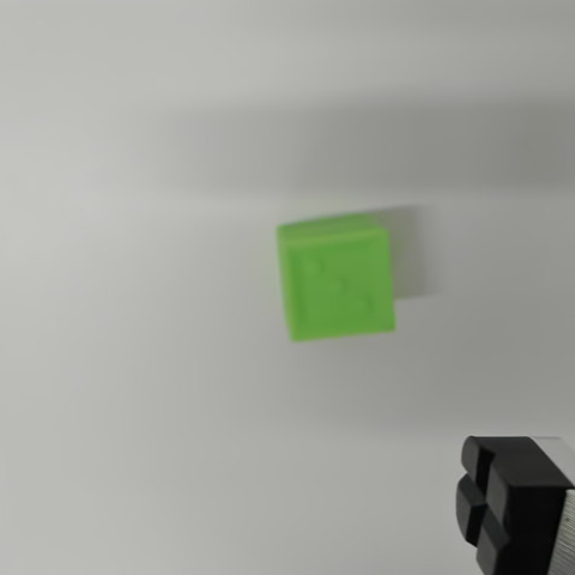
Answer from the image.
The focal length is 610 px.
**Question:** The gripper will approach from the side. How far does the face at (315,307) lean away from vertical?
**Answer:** 89°.

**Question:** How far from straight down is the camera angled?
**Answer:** 14°.

